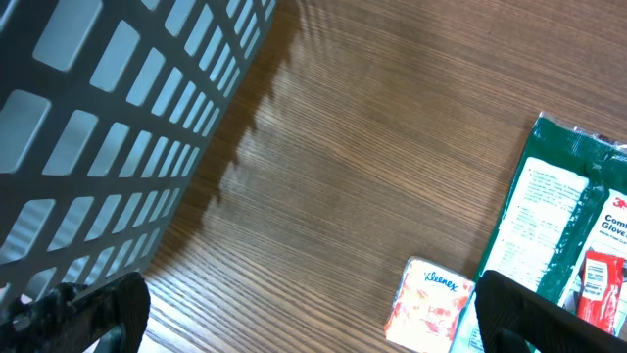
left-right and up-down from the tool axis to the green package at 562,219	218 mm right, 82 mm down
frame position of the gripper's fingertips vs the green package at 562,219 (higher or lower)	lower
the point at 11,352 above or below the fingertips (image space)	below
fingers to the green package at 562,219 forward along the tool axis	162 mm
